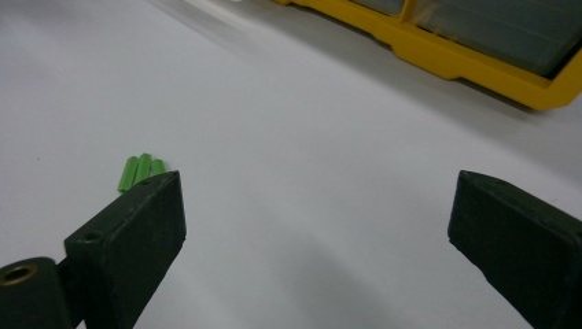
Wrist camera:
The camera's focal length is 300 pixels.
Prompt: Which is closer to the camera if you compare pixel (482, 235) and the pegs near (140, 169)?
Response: pixel (482, 235)

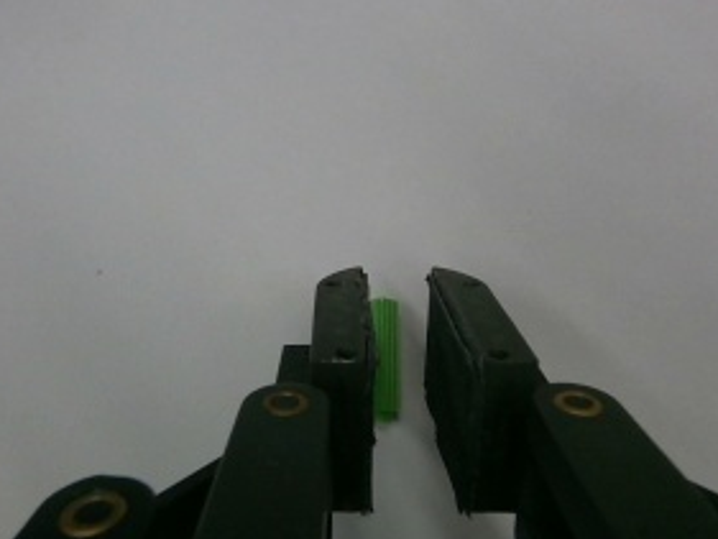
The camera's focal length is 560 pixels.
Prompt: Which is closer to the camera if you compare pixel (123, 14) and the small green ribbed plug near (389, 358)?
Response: small green ribbed plug near (389, 358)

